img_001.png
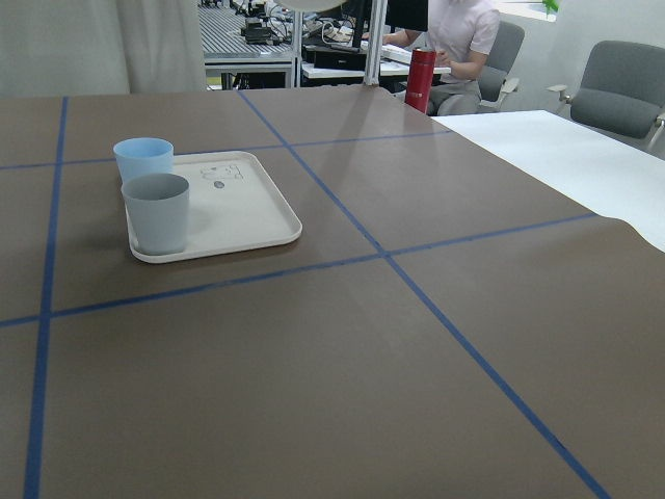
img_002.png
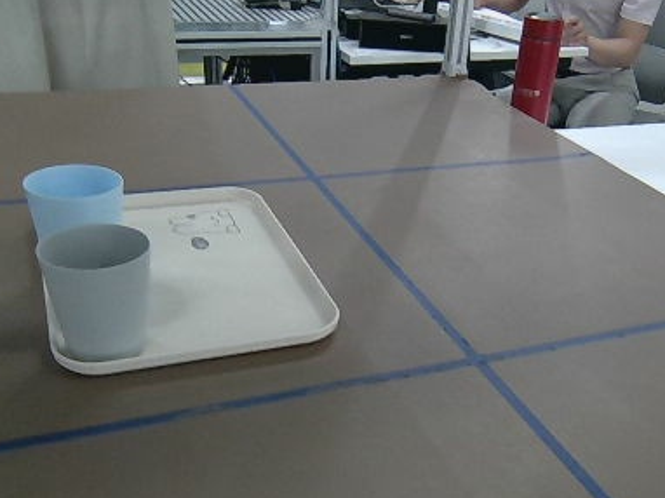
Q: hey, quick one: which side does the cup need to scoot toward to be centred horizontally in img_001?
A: Right
